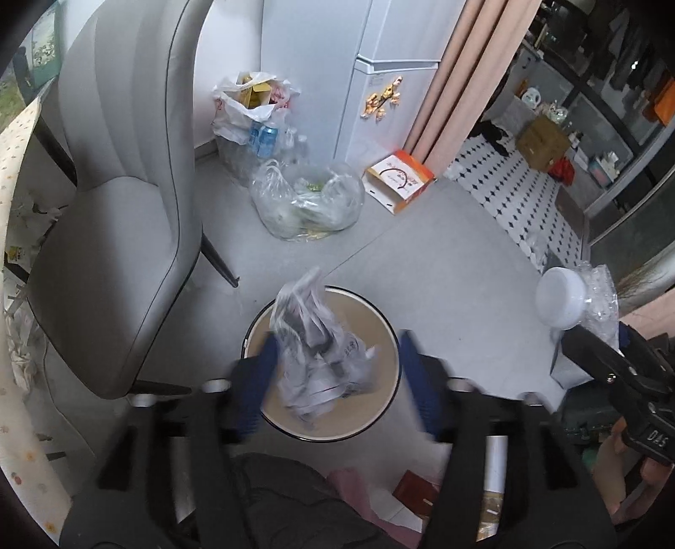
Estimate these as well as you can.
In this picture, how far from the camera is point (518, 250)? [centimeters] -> 112.2cm
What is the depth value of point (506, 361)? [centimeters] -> 84.7cm
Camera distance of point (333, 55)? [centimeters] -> 56.1cm
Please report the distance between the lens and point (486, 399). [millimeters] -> 68mm
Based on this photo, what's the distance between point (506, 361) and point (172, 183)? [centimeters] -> 117.3cm
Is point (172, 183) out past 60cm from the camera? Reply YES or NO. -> NO
